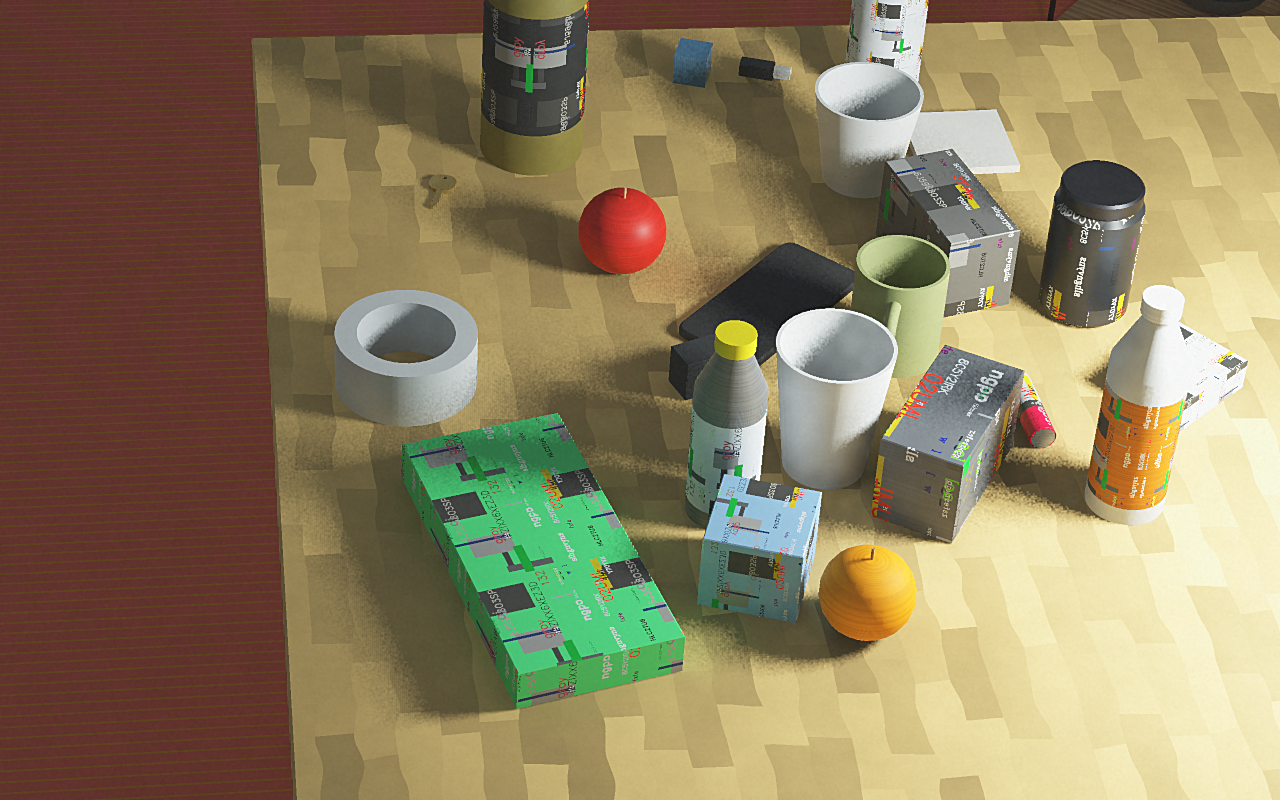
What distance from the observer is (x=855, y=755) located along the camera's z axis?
2.162 meters

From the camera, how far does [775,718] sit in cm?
218.6

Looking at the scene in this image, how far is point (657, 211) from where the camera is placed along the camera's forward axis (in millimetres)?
2554

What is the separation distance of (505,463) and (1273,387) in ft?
2.068

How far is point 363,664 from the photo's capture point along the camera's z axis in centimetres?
220.6

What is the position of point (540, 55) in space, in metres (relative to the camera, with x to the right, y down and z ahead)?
(-0.082, -0.284, 2.607)

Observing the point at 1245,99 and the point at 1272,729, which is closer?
the point at 1272,729

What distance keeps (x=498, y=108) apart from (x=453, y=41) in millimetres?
209

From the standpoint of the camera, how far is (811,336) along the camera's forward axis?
237.5cm

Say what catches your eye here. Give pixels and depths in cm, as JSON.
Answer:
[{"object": "plug", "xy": [763, 69], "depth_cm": 281.0}, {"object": "cup", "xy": [864, 123], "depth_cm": 261.8}]

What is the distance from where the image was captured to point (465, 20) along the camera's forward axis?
13.968 ft

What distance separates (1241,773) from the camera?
216.9 cm

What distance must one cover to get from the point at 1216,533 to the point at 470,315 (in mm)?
592

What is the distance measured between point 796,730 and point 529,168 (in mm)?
685

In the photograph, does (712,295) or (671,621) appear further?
(712,295)

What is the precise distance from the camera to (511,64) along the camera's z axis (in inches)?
103.02

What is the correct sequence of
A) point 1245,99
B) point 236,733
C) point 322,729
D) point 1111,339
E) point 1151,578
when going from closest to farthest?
point 322,729
point 1151,578
point 1111,339
point 1245,99
point 236,733

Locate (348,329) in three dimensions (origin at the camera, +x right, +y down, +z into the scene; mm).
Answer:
(-224, -54, 2424)
